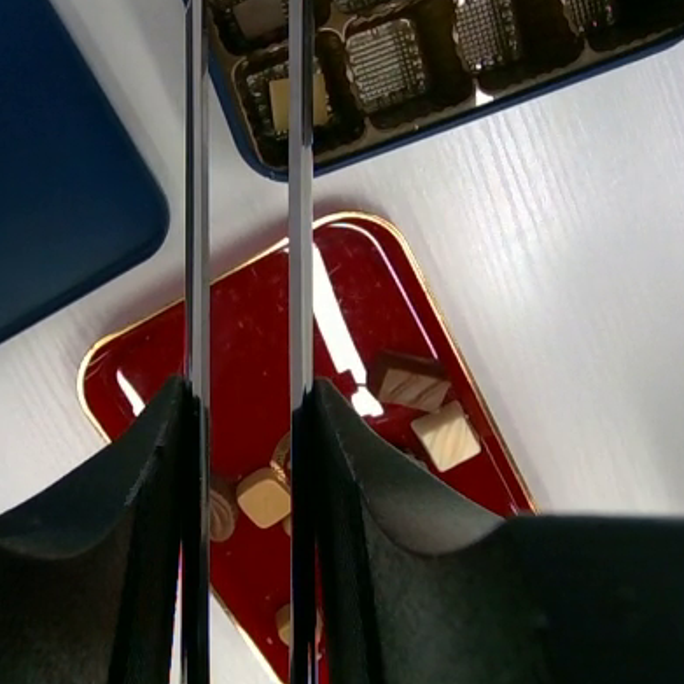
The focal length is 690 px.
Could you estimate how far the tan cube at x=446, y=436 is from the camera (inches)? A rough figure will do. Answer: 13 inches.
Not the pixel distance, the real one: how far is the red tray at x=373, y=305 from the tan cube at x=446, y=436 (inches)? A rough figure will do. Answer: 3 inches.
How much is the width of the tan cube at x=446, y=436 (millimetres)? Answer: 24 millimetres.
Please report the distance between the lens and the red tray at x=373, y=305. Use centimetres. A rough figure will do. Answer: 33 centimetres.
